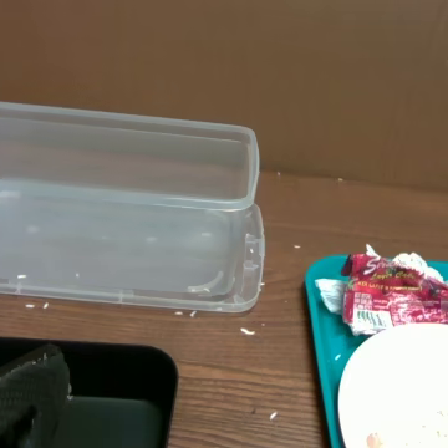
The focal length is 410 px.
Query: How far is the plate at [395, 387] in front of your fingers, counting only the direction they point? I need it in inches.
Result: 5.4
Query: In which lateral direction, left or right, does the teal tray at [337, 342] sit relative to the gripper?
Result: right
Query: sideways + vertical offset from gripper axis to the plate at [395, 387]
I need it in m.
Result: 0.094 to the right; 0.157 down
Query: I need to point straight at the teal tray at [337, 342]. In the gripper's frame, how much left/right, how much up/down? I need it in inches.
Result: 2.4 to the right; 6.1 down
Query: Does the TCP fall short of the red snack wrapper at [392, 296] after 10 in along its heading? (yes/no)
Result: no
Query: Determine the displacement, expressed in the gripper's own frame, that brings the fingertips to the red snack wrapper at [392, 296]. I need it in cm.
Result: 10.9 to the right; 13.0 down; 20.7 forward
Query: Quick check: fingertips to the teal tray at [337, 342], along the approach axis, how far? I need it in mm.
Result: 181
